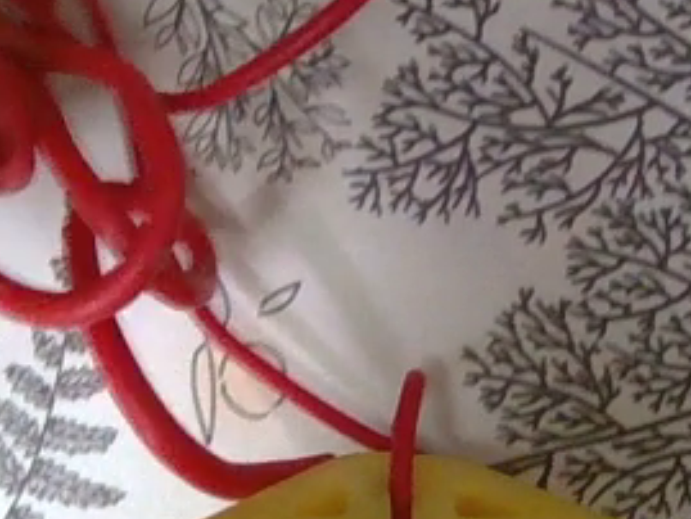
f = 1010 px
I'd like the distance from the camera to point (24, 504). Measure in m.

0.109 m

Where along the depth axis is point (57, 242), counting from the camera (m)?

0.104 m

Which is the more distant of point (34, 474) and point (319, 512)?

Point (34, 474)

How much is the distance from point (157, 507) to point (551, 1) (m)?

0.063 m

